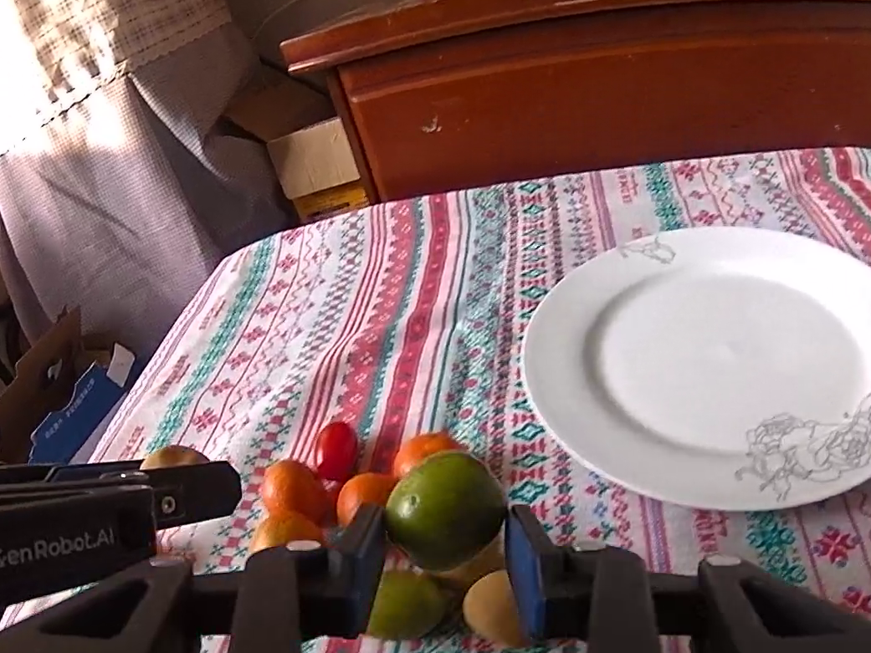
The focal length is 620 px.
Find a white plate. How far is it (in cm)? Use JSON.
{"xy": [728, 379], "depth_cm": 26.6}
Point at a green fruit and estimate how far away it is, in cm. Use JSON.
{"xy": [443, 507], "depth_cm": 14.0}
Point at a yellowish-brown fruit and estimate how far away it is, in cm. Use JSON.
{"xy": [492, 603], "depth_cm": 19.3}
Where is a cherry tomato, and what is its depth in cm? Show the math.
Pixel: (335, 447)
Endpoints: (334, 480), (338, 421)
Apparent span = √((338 − 334)² + (480 − 421)²) = 59 px
True span ≈ 2.8 cm
Depth = focal length × true span / apparent span = 620 × 2.8 / 59 = 29.4 cm
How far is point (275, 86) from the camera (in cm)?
77.0
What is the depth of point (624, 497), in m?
0.232
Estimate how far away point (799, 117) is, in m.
0.381
